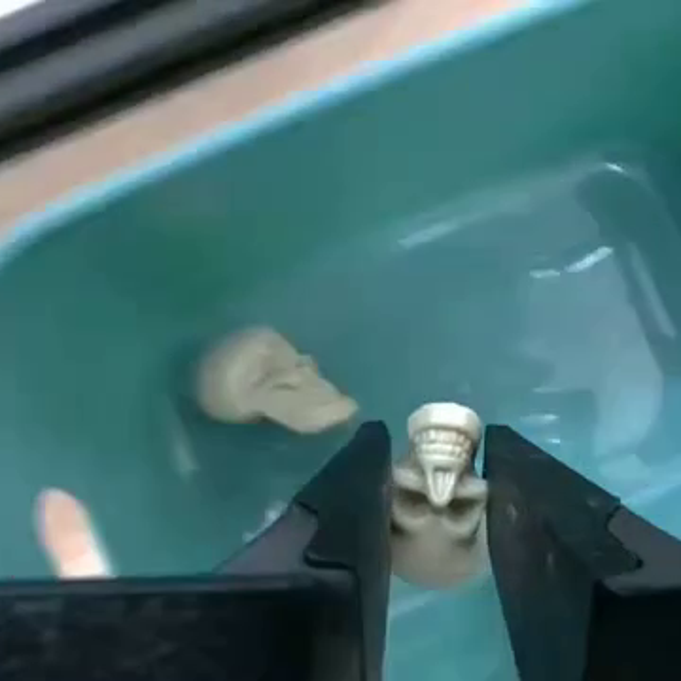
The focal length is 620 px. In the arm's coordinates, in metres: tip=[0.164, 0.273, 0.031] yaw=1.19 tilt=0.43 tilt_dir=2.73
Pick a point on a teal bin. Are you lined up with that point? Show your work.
Teal bin: pixel (114, 284)
Where the gripper would land: (440, 452)
Gap right in the picture: about -0.057 m
Gap up in the picture: about 0.030 m
Picture right, in the arm's axes = (cos(yaw), sin(yaw)) = (cos(1.19), sin(1.19)) = (0.372, 0.928)
Picture up, in the arm's axes = (-sin(yaw), cos(yaw)) = (-0.928, 0.372)
Move = gap right * picture right + gap up * picture up = -0.057 * (0.372, 0.928) + 0.030 * (-0.928, 0.372) = (-0.049, -0.042) m
Target = tip + move = (0.164, 0.273) + (-0.049, -0.042) = (0.115, 0.231) m
Length of the move = sqrt((-0.049)^2 + (-0.042)^2) = 0.065 m
Lined up (within 0.02 m)? 0.065 >= 0.02, so no
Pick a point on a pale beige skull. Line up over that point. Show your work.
Pale beige skull: pixel (261, 379)
Where the gripper would land: (440, 452)
Gap right in the picture: about -0.036 m
Gap up in the picture: about 0.014 m
Picture right, in the arm's axes = (cos(yaw), sin(yaw)) = (cos(1.19), sin(1.19)) = (0.372, 0.928)
Picture up, in the arm's axes = (-sin(yaw), cos(yaw)) = (-0.928, 0.372)
Move = gap right * picture right + gap up * picture up = -0.036 * (0.372, 0.928) + 0.014 * (-0.928, 0.372) = (-0.026, -0.028) m
Target = tip + move = (0.164, 0.273) + (-0.026, -0.028) = (0.138, 0.245) m
Length of the move = sqrt((-0.026)^2 + (-0.028)^2) = 0.038 m
Lined up before the move (within 0.02 m)? 0.038 >= 0.02, so no
